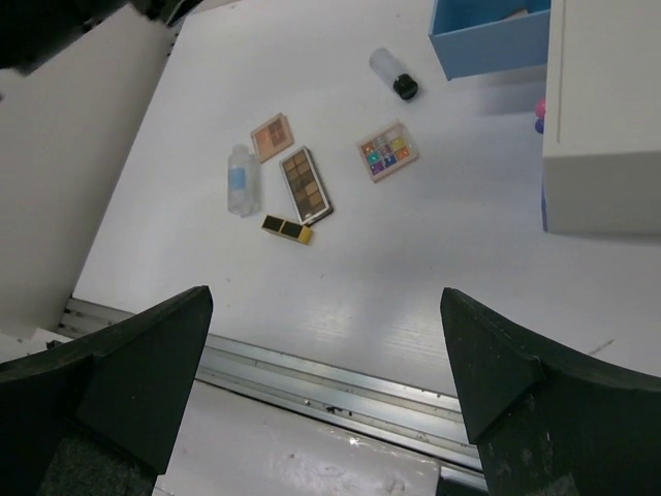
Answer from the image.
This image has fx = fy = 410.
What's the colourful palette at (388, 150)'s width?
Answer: About 7.1 centimetres.
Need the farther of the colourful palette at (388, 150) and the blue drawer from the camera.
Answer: The colourful palette.
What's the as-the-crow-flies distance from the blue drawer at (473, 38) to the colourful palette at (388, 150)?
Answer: About 19.0 centimetres.
